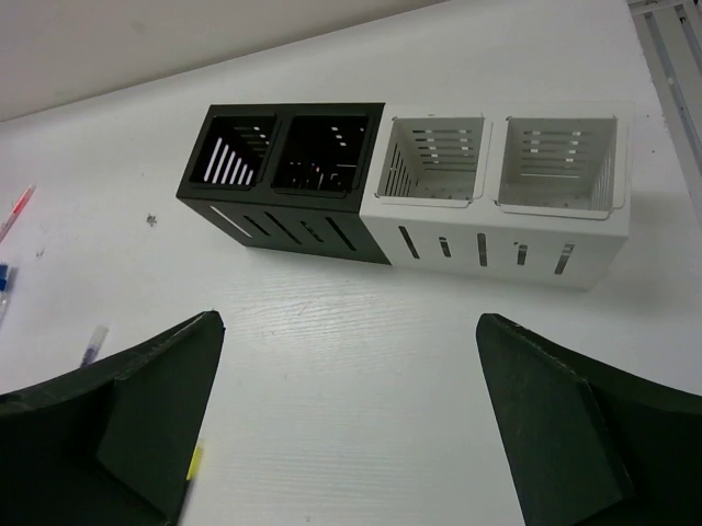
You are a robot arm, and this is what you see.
**Question:** Taking 4 cm as the threshold, is the surface at column 592, row 382 beyond it from the camera?
(1) No (2) Yes
**Answer:** 2

**Question:** I'd like the distance from the camera to the surface at column 394, row 392.
(1) 41.1 cm (2) 90.3 cm (3) 60.9 cm
**Answer:** 1

**Question:** Camera-to-surface at column 670, row 37 range?
(1) 12.9 cm (2) 30.4 cm (3) 46.6 cm (4) 19.8 cm
**Answer:** 3

**Question:** Compare the surface at column 375, row 262 with the surface at column 341, row 93: which one is closer to the camera?
(1) the surface at column 341, row 93 (2) the surface at column 375, row 262
**Answer:** 2

**Question:** Measure the surface at column 341, row 93 to the surface at column 264, row 33, straight line.
(1) 24.0 cm (2) 16.2 cm (3) 11.0 cm
**Answer:** 2

**Question:** The surface at column 134, row 479: more than 20 cm from the lens or not?
(1) Yes (2) No
**Answer:** 2

**Question:** Give the depth of the surface at column 264, row 33 relative to the camera.
(1) 190.6 cm (2) 130.4 cm (3) 61.1 cm (4) 89.3 cm
**Answer:** 3

